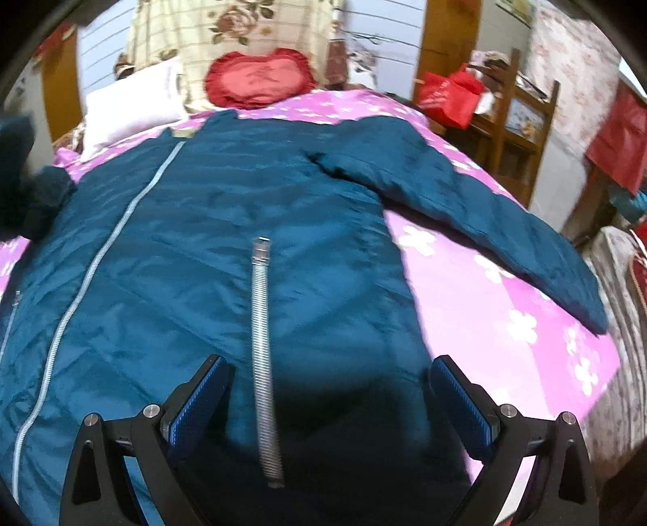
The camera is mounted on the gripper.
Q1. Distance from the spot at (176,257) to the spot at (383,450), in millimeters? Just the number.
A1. 181

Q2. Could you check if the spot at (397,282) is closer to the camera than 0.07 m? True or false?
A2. false

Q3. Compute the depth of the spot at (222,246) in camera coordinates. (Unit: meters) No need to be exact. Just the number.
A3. 0.17

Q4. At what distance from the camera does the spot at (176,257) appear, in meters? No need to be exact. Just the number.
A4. 0.16

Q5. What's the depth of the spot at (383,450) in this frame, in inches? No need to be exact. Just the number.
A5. 4

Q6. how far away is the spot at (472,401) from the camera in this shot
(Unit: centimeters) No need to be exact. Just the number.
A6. 7

